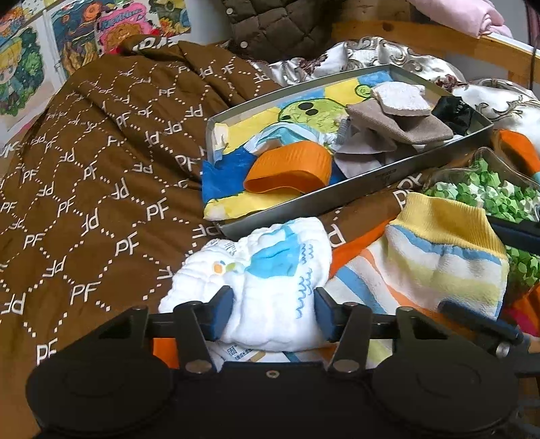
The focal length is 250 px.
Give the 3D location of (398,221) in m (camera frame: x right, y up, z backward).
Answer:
(0.098, 0.010, -0.185)

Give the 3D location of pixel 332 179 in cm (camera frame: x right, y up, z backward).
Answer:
(6.2, 5.8, -26.1)

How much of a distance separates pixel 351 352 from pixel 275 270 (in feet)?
0.344

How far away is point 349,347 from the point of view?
6.8cm

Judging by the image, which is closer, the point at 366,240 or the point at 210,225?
the point at 366,240

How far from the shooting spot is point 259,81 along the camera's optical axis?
1.346ft

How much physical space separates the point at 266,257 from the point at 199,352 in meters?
0.118

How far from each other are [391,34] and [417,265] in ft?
1.853

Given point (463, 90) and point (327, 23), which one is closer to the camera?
point (463, 90)

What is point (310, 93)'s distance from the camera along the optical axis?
1.285 feet

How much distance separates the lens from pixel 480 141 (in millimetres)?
208

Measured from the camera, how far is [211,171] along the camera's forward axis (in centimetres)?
29.0

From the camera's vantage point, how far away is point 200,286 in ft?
0.547

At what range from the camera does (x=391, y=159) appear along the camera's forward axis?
0.228m

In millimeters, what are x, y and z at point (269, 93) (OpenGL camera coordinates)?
(-8, 240, -387)

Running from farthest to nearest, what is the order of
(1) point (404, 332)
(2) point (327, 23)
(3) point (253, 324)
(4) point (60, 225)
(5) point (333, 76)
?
(2) point (327, 23) > (5) point (333, 76) > (4) point (60, 225) > (3) point (253, 324) > (1) point (404, 332)

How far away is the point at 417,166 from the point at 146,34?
28.14 inches

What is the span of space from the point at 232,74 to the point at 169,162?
224 millimetres

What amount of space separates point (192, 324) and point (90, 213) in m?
0.287

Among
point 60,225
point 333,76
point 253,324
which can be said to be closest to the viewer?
point 253,324

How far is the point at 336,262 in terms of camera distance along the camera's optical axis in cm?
19.1

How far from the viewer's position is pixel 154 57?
0.444m

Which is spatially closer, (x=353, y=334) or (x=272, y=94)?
(x=353, y=334)
